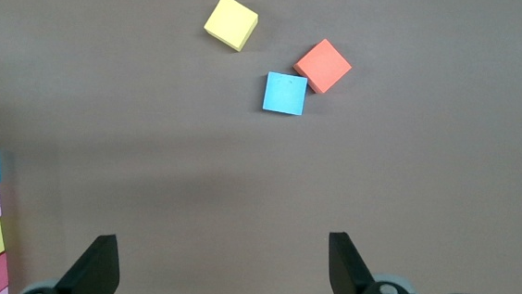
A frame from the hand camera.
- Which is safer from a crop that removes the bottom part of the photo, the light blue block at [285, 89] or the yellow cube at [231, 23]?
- The yellow cube
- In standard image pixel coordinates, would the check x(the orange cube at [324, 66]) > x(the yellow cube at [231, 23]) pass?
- Yes
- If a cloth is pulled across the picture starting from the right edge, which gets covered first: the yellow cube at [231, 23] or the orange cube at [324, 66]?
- The orange cube
